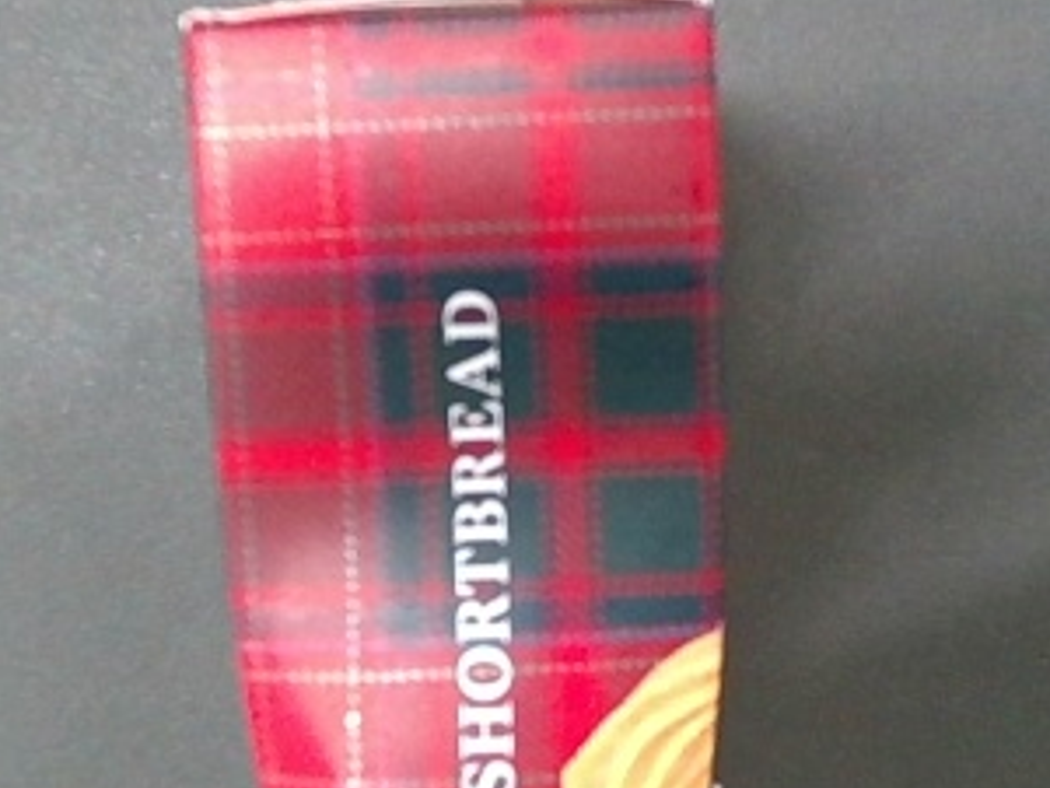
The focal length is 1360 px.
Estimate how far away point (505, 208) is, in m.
0.095
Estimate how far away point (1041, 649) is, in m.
0.210
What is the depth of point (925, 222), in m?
0.201
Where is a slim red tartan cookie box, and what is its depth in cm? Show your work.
Pixel: (460, 183)
Opposite edges: (236, 614), (718, 592)
Span in pixels = sqrt((718 - 236)**2 + (614 - 592)**2) = 483 px
Physical span ~ 3.6 cm
Depth = focal length * physical span / span in pixels = 1360 * 3.6 / 483 = 10.1 cm
